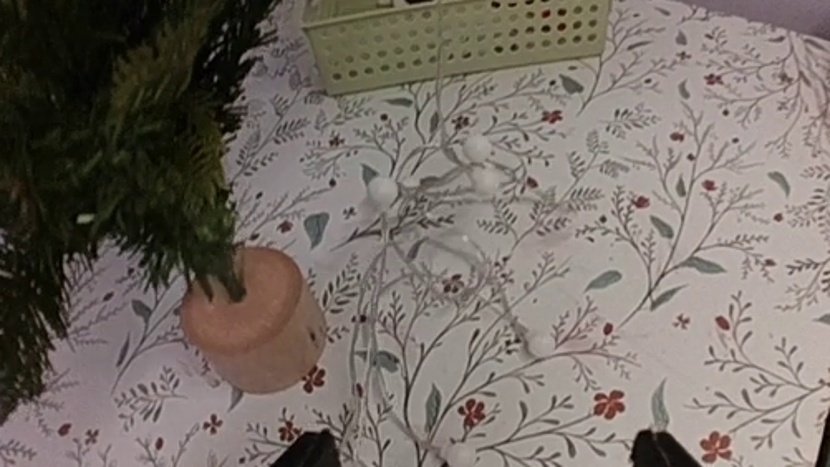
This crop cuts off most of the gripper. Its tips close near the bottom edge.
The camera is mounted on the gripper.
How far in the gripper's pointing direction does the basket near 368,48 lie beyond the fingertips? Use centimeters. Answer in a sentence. Along the tool axis, the basket near 368,48 sits beyond the tool tip by 42.0 centimeters.
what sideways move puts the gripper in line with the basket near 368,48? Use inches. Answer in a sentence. Seen from the wrist camera, the basket near 368,48 is offset from the fingertips by 4.1 inches to the left.
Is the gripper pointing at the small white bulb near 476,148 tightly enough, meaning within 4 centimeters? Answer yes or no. no
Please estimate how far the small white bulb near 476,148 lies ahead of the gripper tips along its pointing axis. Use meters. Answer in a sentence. For the fingertips to be even with the small white bulb near 476,148, the arm must advance 0.345 meters.
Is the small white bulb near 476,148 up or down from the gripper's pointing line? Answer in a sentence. For pointing at the small white bulb near 476,148, the required vertical shift in the gripper frame is down.
